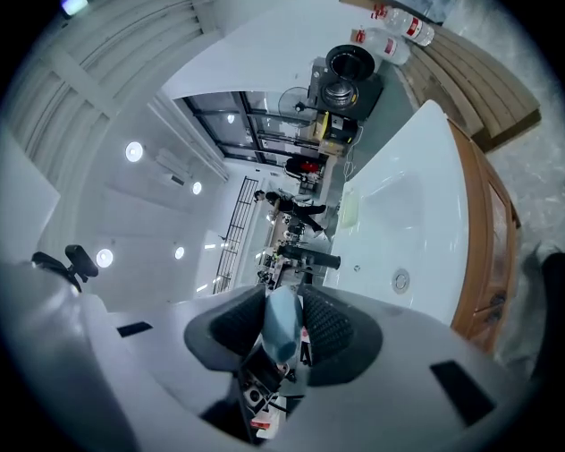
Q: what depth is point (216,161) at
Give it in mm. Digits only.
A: 5835
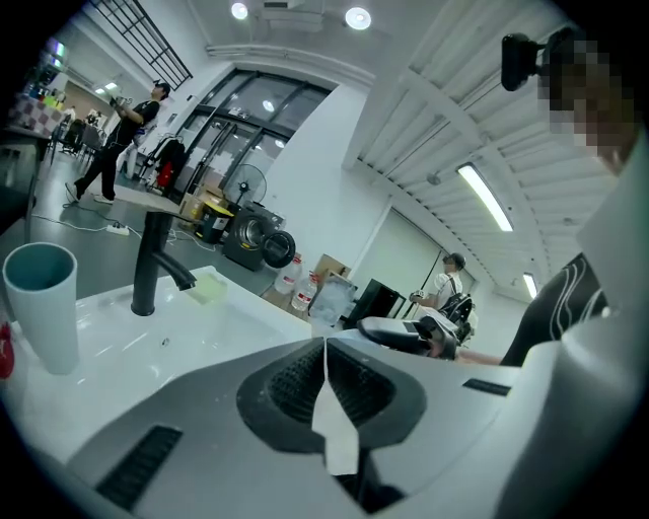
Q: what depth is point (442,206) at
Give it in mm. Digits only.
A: 2576
